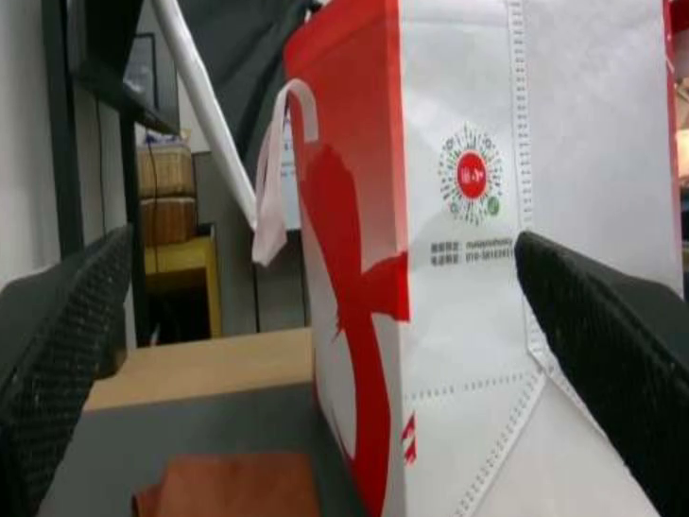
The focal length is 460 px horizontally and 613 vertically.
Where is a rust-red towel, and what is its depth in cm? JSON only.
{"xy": [233, 493], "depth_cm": 35.2}
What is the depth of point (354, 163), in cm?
30.3
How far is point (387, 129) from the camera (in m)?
0.267
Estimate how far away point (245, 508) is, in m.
0.335
